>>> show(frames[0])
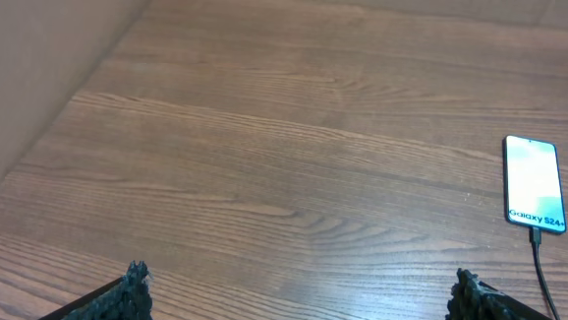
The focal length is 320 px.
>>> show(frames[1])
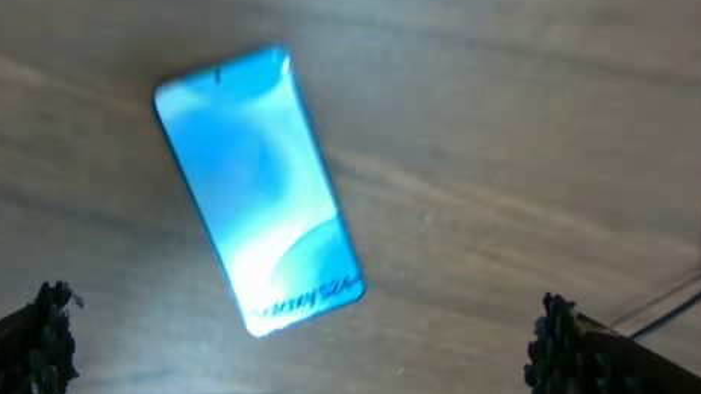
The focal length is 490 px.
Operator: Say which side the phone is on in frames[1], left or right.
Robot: Left.
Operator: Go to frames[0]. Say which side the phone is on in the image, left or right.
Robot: Right.
